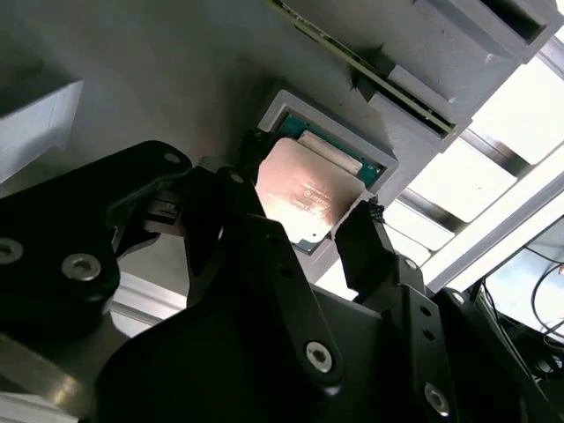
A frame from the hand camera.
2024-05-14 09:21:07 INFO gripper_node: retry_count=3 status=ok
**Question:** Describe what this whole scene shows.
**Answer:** A black robotic gripper reaches down over a grey surface that holds fixtures and a thin circuit board standing in a slot. Between its fingers is a flat metallic square piece in a grey frame. Bright white strips run along the right side, with some dark cables near the edge.

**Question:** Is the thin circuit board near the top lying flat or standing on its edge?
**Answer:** It is standing on its edge in a slot.

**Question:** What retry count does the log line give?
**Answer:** The log line gives a retry count of 3.

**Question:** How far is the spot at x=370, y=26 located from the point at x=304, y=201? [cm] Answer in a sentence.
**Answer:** It comes to 7.0 cm.

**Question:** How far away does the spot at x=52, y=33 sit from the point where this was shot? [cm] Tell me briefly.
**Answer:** 12.8 cm.

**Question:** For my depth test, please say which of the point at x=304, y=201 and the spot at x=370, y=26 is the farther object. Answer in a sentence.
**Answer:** The point at x=304, y=201 is further away.

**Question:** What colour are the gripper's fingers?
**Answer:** Black

